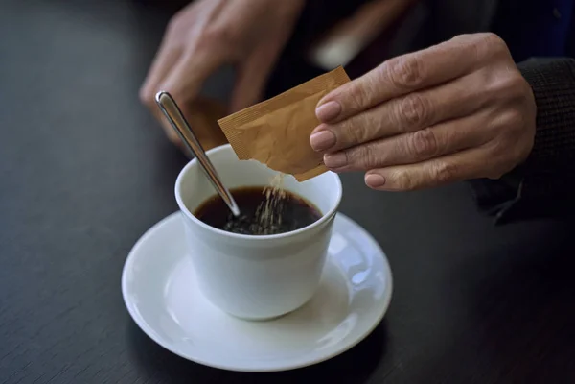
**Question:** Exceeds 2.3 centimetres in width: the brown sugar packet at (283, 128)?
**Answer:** Yep

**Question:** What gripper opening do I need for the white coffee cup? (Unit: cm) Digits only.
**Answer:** 8.9

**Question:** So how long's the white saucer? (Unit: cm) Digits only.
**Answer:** 14.2

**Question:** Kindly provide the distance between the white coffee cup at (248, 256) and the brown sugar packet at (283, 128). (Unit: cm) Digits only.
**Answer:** 6.6

